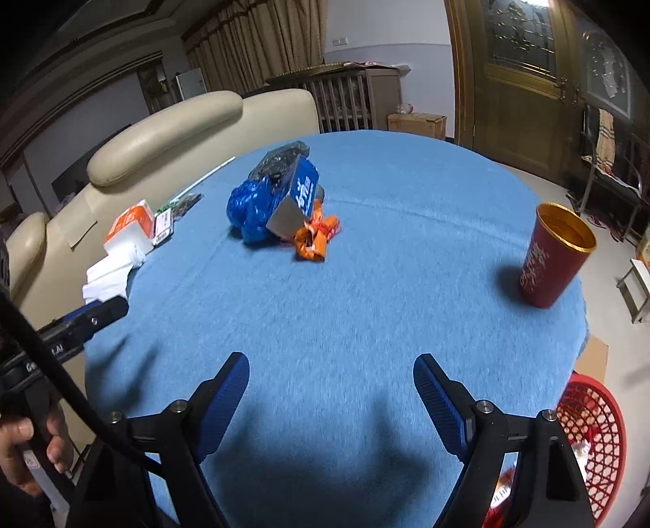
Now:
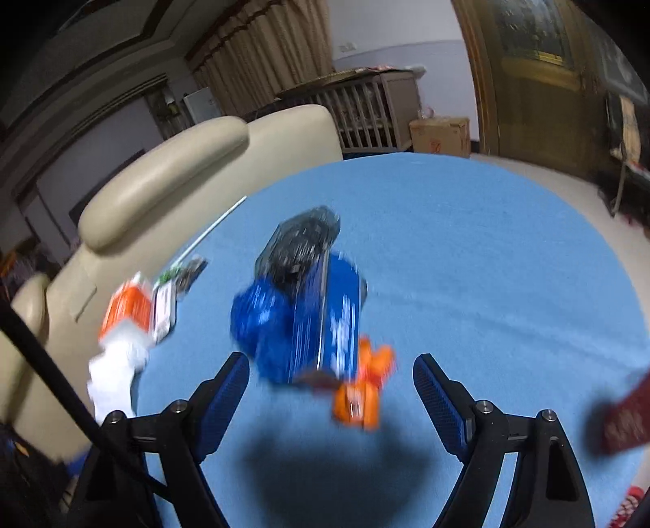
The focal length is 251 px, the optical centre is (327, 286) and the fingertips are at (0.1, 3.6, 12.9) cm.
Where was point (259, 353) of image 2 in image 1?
[247, 219]
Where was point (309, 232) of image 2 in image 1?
[288, 157]
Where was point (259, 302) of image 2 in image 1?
[251, 188]
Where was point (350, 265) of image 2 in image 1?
[312, 165]
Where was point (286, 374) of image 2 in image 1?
[264, 227]
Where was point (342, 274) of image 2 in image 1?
[306, 167]
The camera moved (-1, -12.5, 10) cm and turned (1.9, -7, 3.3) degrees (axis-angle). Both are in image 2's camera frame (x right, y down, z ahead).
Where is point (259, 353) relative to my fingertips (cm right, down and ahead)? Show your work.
Same point in image 1: (247, 219)
Lens distortion: too large to triangulate
Estimated depth ≈ 19.6 cm
Right of the camera ≈ -5.7 cm
Down from the camera ≈ 5.5 cm
Offset = (right, down, depth) - fingertips = (-5.7, 5.5, 19.6) - (0.1, 3.6, 12.9) = (-5.8, 1.9, 6.7) cm
Between the fingers? no
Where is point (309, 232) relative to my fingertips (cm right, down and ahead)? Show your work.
Same point in image 1: (288, 157)
Lens distortion: too large to triangulate
Estimated depth ≈ 23.7 cm
Right of the camera = (x - centre x) × depth / focal length = (309 - 327) × 23.7 / 251 = -1.7 cm
Down from the camera = (y - centre y) × depth / focal length = (232 - 286) × 23.7 / 251 = -5.1 cm
Offset = (right, down, depth) - fingertips = (-1.7, -5.1, 23.7) - (0.1, 3.6, 12.9) = (-1.8, -8.7, 10.8) cm
Between the fingers? no
